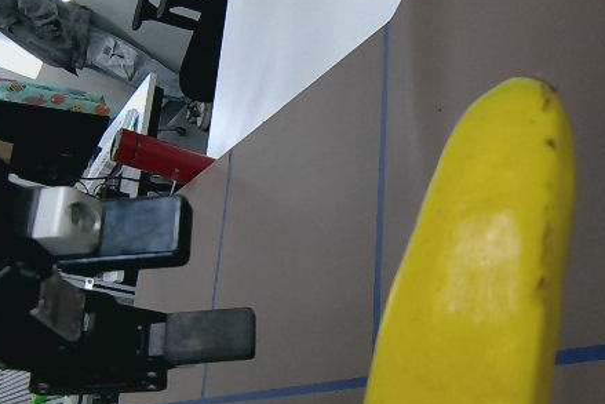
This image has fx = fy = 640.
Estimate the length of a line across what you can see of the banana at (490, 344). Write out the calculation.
Real span ≈ 3.6 cm
Endpoints: (381, 331), (555, 352)
Apparent span = √((555 − 381)² + (352 − 331)²) = 175 px
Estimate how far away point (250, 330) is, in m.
0.263
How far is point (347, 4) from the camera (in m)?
1.031
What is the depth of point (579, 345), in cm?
42.7
